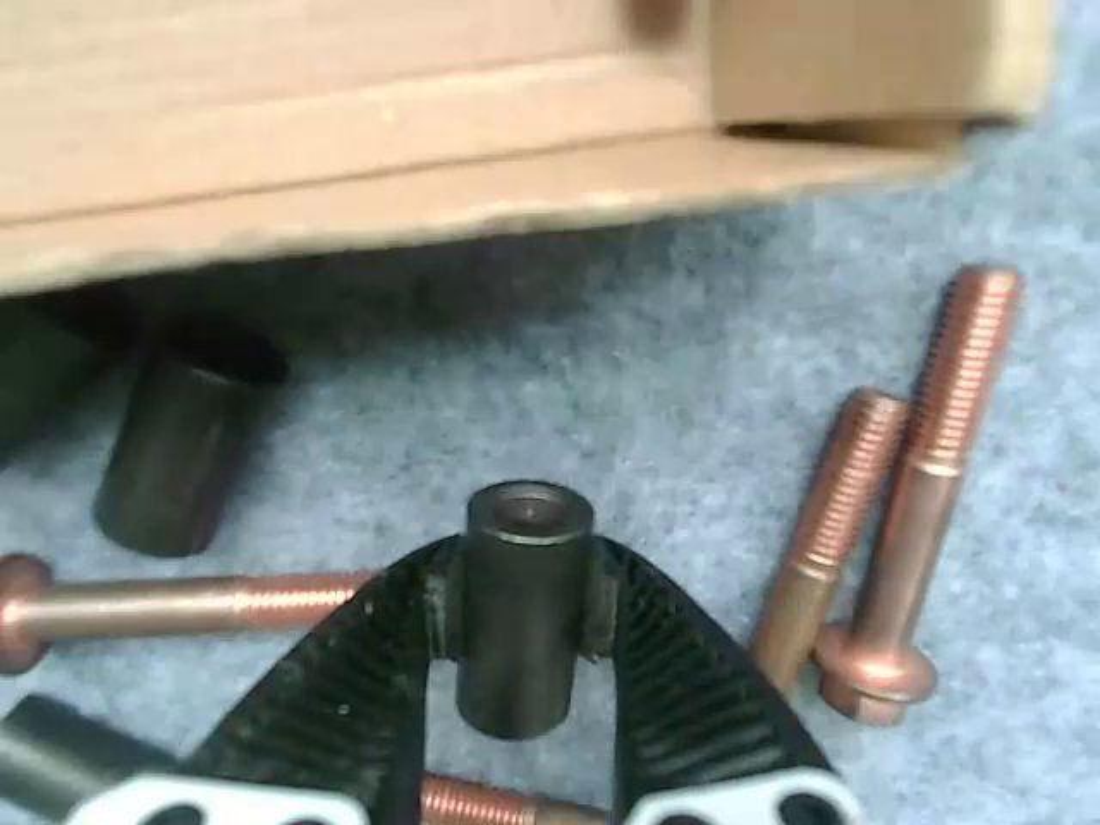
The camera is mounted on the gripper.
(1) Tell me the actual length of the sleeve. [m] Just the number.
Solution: 0.040
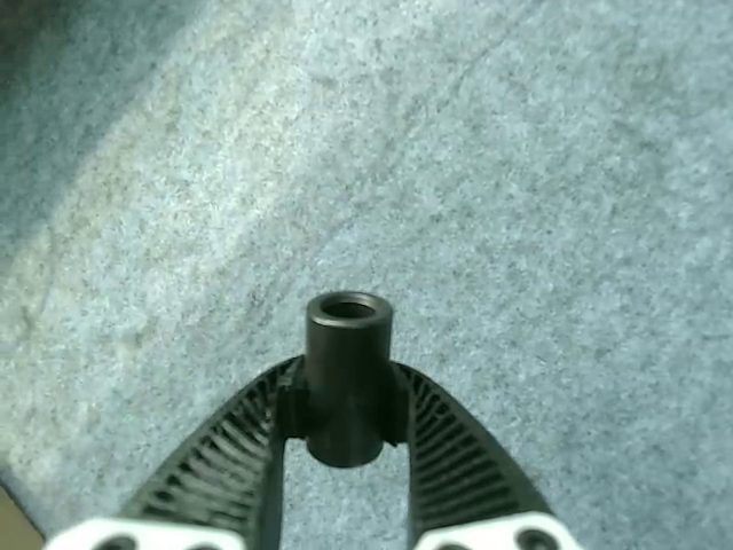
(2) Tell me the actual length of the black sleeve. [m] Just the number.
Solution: 0.039
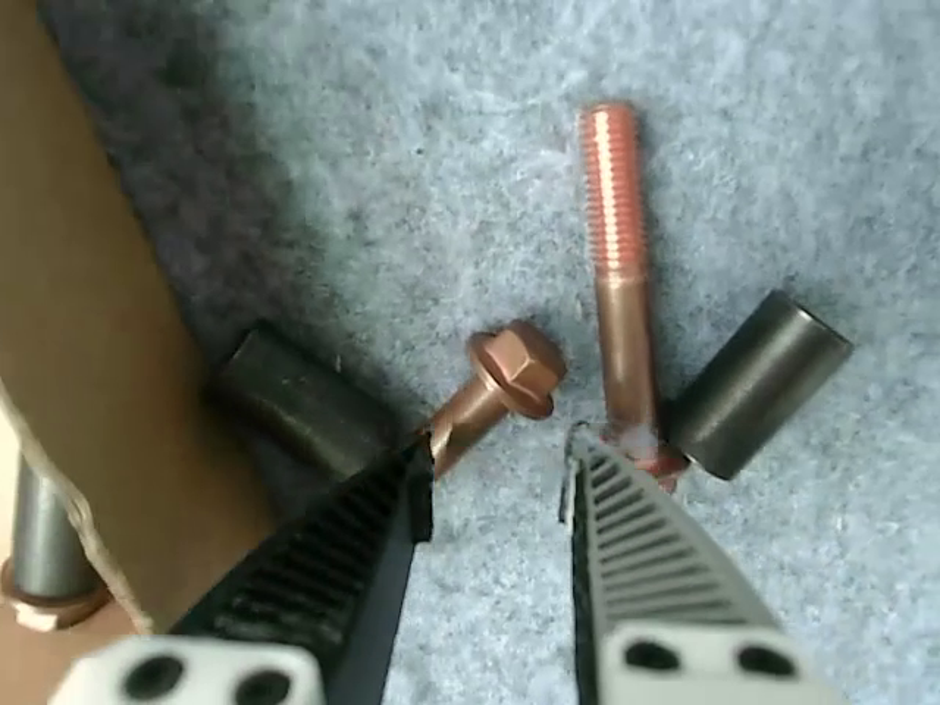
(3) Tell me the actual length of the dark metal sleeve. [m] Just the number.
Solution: 0.032
